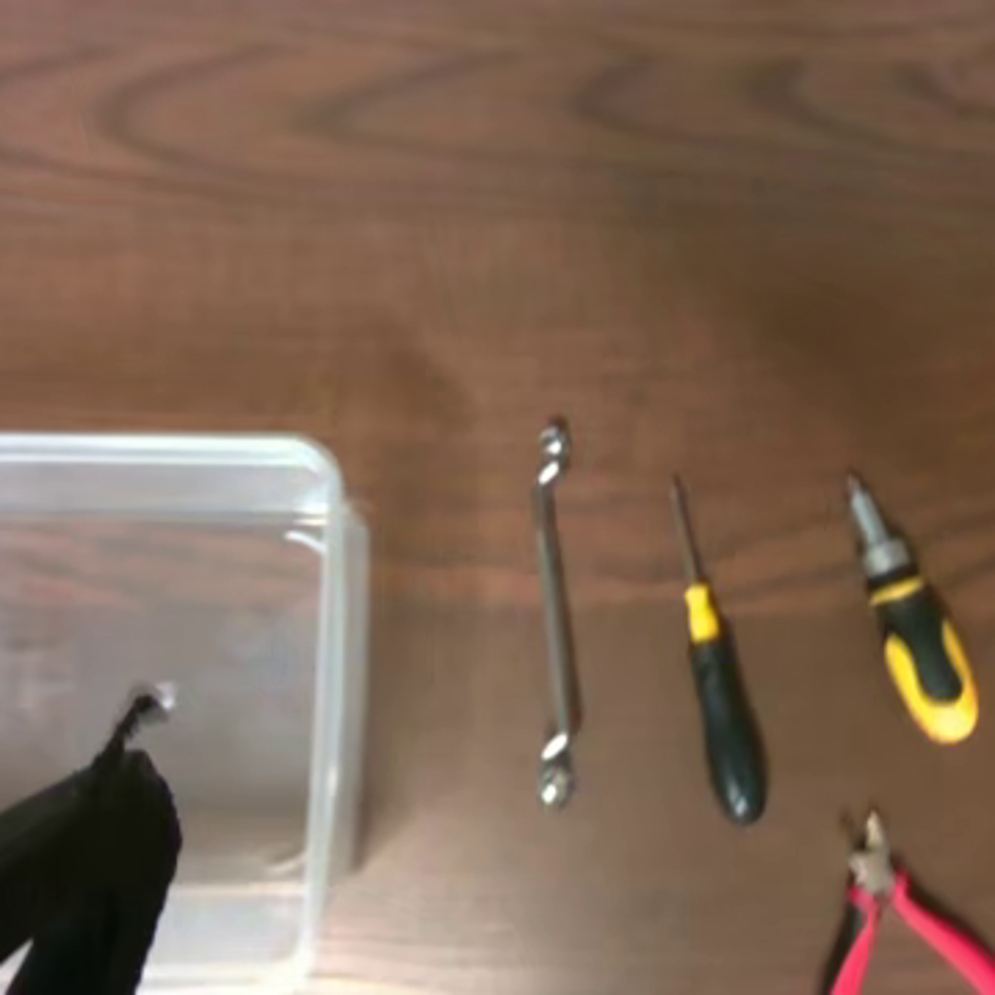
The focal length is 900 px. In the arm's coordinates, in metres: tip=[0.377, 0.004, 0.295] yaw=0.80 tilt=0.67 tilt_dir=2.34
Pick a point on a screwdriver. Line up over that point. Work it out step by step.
Screwdriver: at (924, 653)
Going straight down, the gripper lands at: (581, 738)
Offset right in the image ≈ 0.143 m
Offset up in the image ≈ 0.035 m
Image right, in the arm's axes = (cos(yaw), sin(yaw)) = (cos(0.80), sin(0.80)) = (0.697, 0.717)
Image up, in the arm's axes = (-sin(yaw), cos(yaw)) = (-0.717, 0.697)
Move = offset right × image right + offset up × image up = 0.143 × (0.697, 0.717) + 0.035 × (-0.717, 0.697) = (0.075, 0.127) m
New position = tip + move = (0.377, 0.004) + (0.075, 0.127) = (0.452, 0.131) m
Length of the move = √(0.075² + 0.127²) = 0.147 m
Already lined up (within 0.02 m)? 0.147 ≥ 0.02, so no
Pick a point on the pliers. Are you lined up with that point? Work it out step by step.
Pliers: at (874, 880)
Going straight down, the gripper lands at: (581, 738)
Offset right in the image ≈ 0.124 m
Offset up in the image ≈ -0.058 m
Image right, in the arm's axes = (cos(yaw), sin(yaw)) = (cos(0.80), sin(0.80)) = (0.697, 0.717)
Image up, in the arm's axes = (-sin(yaw), cos(yaw)) = (-0.717, 0.697)
Move = offset right × image right + offset up × image up = 0.124 × (0.697, 0.717) + (-0.058) × (-0.717, 0.697) = (0.128, 0.048) m
New position = tip + move = (0.377, 0.004) + (0.128, 0.048) = (0.505, 0.052) m
Length of the move = √(0.128² + 0.048²) = 0.137 m
Lined up (within 0.02 m)? 0.137 ≥ 0.02, so no
